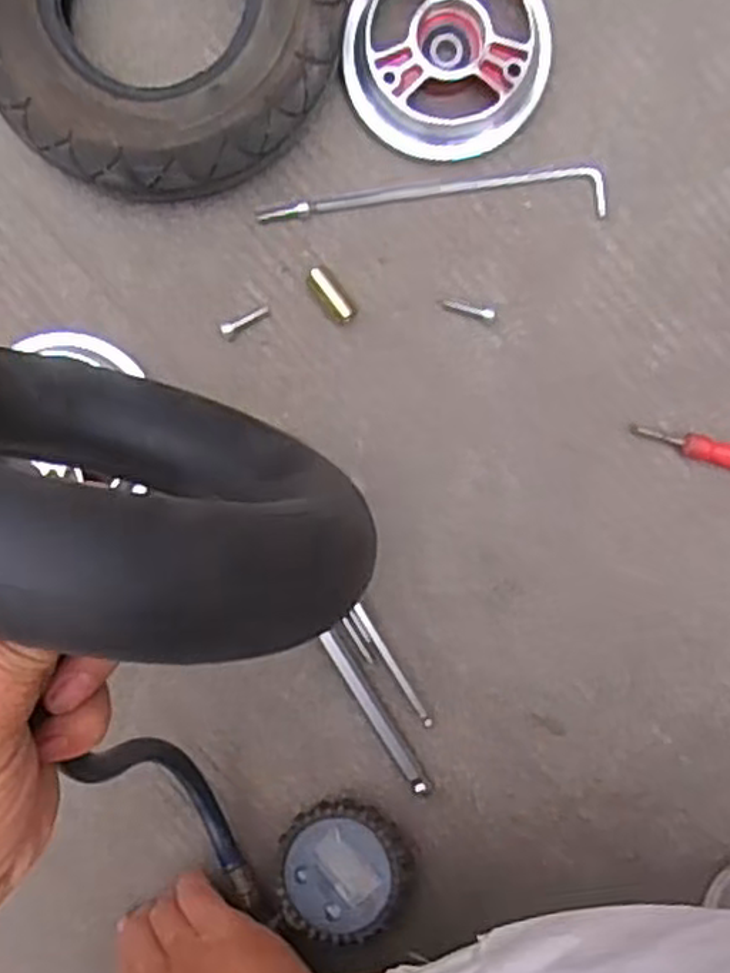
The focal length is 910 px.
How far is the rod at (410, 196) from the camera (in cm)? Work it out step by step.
Opposite edges: (258, 213), (608, 206)
True size ≈ 18.4 cm
Size in pixels = sqrt((608 - 258)^2 + (213 - 206)^2) = 350 px
Distance = focal length * true size / size in pixels = 910 * 18.4 / 350 = 47.8 cm
